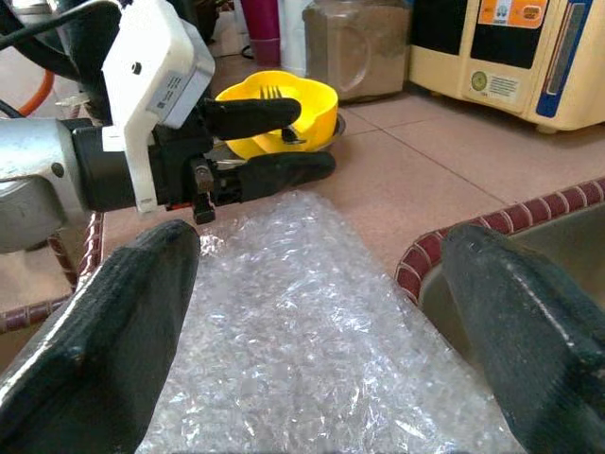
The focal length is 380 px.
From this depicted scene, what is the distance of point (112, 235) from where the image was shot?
26.7 centimetres

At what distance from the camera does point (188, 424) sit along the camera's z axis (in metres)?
0.12

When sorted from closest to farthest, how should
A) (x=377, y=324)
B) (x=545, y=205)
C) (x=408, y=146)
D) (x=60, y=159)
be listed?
(x=377, y=324)
(x=60, y=159)
(x=545, y=205)
(x=408, y=146)

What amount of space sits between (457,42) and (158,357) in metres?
0.43

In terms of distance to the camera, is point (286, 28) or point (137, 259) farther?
point (286, 28)

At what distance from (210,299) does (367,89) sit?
375 millimetres

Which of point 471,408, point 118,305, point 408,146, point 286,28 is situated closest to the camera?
point 118,305

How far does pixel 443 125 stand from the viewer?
0.41m

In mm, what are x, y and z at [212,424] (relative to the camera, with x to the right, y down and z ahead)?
(-29, 67, 122)

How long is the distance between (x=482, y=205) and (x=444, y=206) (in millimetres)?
28

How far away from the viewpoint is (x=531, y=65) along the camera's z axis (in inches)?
13.05

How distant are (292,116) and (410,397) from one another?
0.22 meters

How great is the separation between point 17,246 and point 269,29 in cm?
58.9

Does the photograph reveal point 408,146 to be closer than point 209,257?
No

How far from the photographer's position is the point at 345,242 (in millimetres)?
186

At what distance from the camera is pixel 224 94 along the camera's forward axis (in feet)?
1.14

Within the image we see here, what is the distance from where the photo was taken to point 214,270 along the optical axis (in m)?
0.19

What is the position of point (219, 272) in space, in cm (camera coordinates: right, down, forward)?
(-3.9, 2.6, 18.7)

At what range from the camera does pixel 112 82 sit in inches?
7.23

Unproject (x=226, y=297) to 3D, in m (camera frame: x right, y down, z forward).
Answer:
(-0.033, 0.035, 0.171)

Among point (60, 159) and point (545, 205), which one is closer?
point (60, 159)

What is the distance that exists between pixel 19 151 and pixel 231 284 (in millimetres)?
118

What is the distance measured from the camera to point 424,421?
11.0cm
